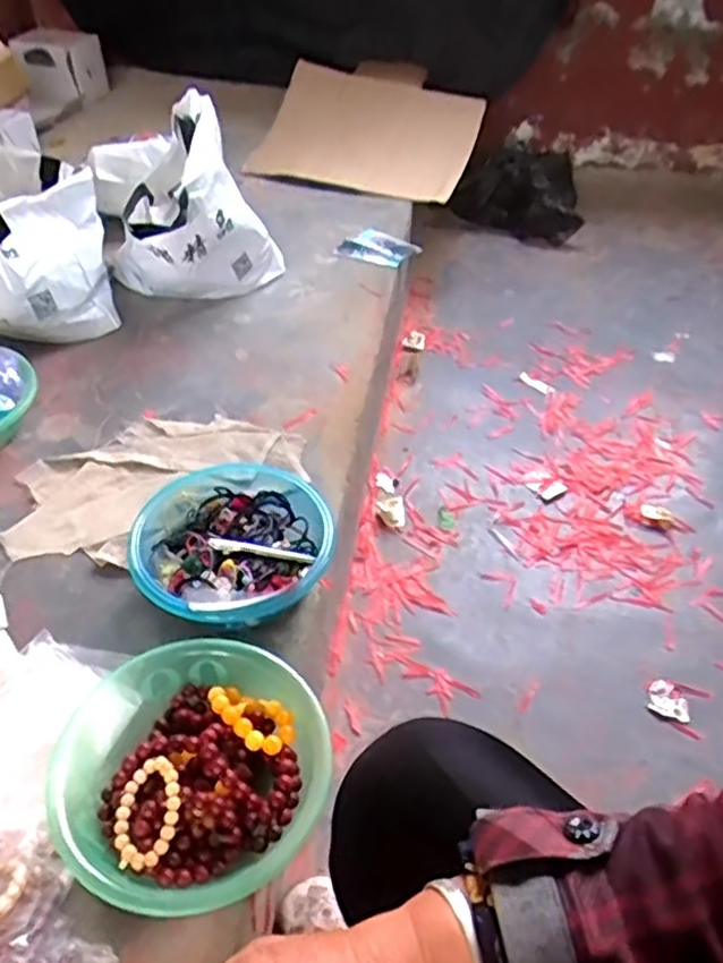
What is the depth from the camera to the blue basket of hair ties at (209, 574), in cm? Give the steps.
Opposite edges: (126, 547), (334, 546)
Physical size across the line of sight ≈ 24.6 cm
Size in the image = √((334 − 126)² + (547 − 546)²) = 208 px
Focal length ≈ 730 px
Distance = focal length × physical size ÷ size in the image = 730 × 24.6 ÷ 208 = 86.3 cm
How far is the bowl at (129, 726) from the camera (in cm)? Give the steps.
Opposite edges: (47, 774), (332, 774)
Physical size across the line of sight ≈ 26.4 cm
Size in the image = 332 − 47 = 285 px
Distance = focal length × physical size ÷ size in the image = 730 × 26.4 ÷ 285 = 67.6 cm
